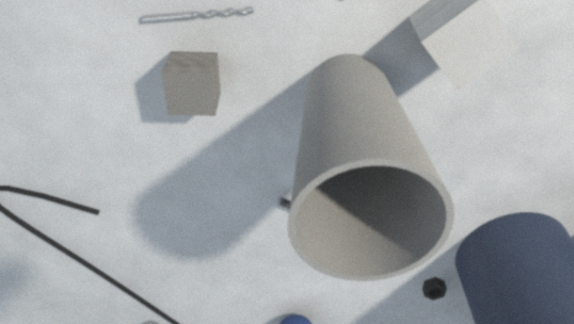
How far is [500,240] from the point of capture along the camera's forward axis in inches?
12.83

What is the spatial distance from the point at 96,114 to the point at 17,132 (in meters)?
0.05

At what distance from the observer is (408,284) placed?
0.38m

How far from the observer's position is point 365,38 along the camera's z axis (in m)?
0.27

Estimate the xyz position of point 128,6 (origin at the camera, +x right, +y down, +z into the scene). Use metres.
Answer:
(-0.080, -0.078, 0.259)

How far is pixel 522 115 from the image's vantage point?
293mm

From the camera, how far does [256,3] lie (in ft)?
0.84

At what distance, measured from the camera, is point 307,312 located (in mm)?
404

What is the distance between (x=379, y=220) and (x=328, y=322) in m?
0.21

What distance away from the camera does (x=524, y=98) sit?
0.29 m

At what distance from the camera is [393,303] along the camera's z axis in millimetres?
397

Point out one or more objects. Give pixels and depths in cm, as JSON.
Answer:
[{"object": "block", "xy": [191, 83], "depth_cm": 25.6}, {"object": "cup", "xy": [365, 200], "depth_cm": 24.6}, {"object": "mug", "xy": [545, 310], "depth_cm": 27.6}]

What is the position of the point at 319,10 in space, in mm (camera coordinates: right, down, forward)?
(17, -78, 258)
